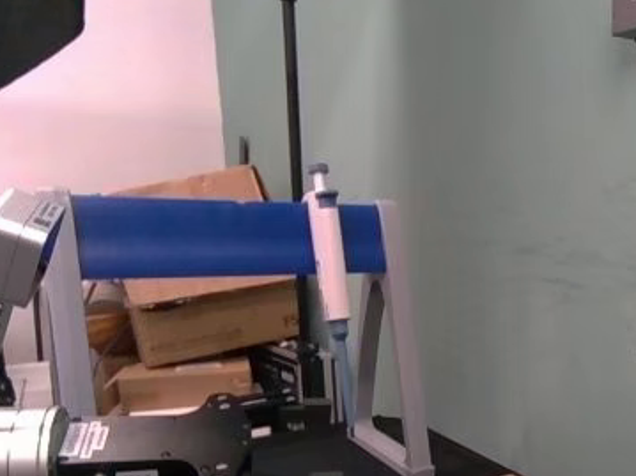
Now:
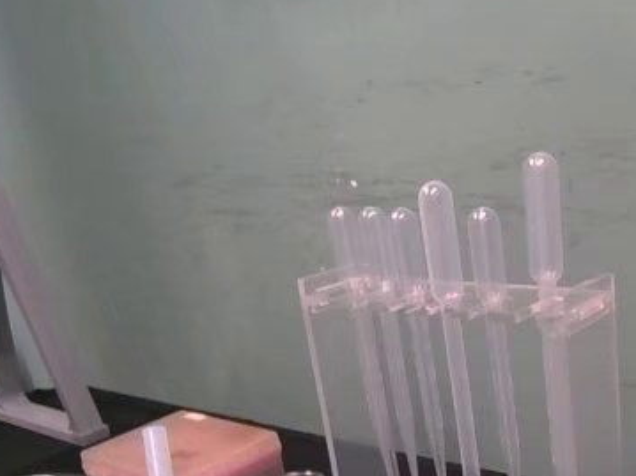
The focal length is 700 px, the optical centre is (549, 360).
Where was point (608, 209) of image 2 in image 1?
out of view
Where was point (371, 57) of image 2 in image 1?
out of view
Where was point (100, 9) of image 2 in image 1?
[492, 96]
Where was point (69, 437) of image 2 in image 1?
[403, 471]
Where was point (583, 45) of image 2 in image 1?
out of view
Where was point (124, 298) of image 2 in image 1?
[449, 342]
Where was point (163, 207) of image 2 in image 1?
[502, 269]
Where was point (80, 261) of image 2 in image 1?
[421, 304]
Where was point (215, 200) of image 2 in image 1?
[550, 270]
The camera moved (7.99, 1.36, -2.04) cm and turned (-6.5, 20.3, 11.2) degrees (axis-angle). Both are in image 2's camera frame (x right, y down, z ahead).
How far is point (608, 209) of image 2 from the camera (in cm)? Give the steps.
Match in image 1: out of view, so can't triangulate
Depth by eye ≈ 71.3 cm
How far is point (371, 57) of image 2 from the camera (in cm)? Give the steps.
Match in image 1: out of view, so can't triangulate
Depth by eye ≈ 79.7 cm
